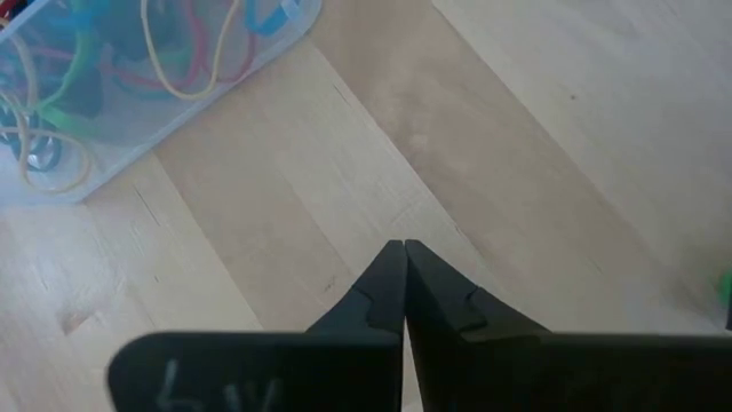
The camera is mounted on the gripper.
In terms of distance to the camera, which is greater: the point at (356,120) or the bin at (69,182)? the bin at (69,182)
How far back from the lens is the point at (603,156)? 13.4cm
Can you tell how far the point at (80,266) is from the camera? 18.6cm
farther from camera: the point at (235,151) than the point at (472,134)? yes
please estimate depth for the point at (713,153) 12.6cm
what depth is the point at (286,143) at 16.4cm
